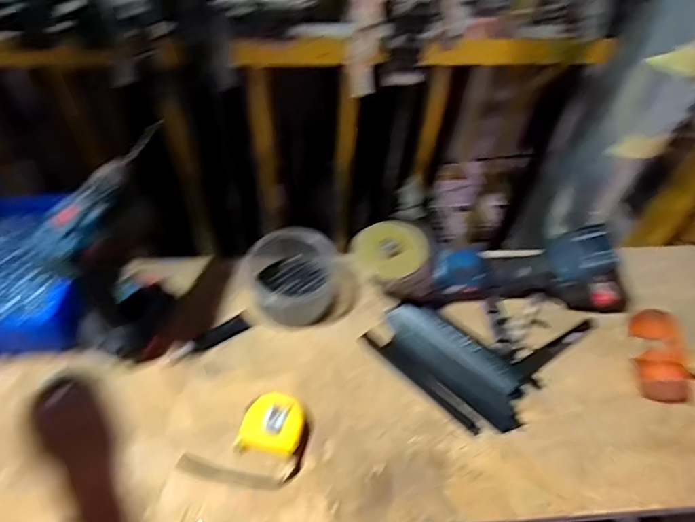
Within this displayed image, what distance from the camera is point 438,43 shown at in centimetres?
68.1

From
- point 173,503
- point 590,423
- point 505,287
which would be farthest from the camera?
point 505,287

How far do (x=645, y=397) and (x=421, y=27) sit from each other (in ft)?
1.82

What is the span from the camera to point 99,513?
52.2cm

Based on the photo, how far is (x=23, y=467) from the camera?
54.5 cm

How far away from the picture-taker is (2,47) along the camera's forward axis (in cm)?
63.1

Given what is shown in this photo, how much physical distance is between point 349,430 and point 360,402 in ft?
0.12

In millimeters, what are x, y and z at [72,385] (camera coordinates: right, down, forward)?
(-331, 149, 598)

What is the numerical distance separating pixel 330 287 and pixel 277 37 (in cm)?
33.8

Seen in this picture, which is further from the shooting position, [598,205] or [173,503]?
[598,205]

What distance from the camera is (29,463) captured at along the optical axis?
1.793ft

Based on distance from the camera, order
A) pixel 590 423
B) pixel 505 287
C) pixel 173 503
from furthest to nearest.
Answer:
pixel 505 287
pixel 590 423
pixel 173 503

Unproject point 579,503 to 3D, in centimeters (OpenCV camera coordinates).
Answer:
(25.9, 27.0, 55.4)

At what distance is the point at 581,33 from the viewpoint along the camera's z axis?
678mm

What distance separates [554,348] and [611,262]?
0.442 feet

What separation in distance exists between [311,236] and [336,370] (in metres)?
0.18

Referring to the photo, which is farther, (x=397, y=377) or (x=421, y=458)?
(x=397, y=377)

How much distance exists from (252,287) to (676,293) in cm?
62.1

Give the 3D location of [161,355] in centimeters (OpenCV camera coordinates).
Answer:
(-23.7, 11.9, 63.0)

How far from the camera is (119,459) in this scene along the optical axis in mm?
558

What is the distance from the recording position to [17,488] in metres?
0.53

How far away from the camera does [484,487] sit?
1.843 ft

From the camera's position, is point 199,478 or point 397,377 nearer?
point 199,478
